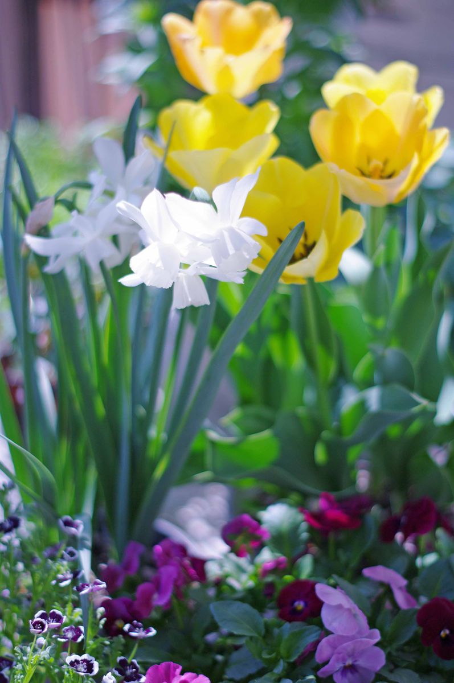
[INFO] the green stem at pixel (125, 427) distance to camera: 24.2 inches
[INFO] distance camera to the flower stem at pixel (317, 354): 26.2 inches
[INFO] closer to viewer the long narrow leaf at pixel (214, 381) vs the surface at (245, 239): the surface at (245, 239)
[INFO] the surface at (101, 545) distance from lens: 27.2 inches
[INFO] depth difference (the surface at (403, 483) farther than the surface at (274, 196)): 6.9 inches
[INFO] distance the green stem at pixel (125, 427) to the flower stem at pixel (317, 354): 5.6 inches
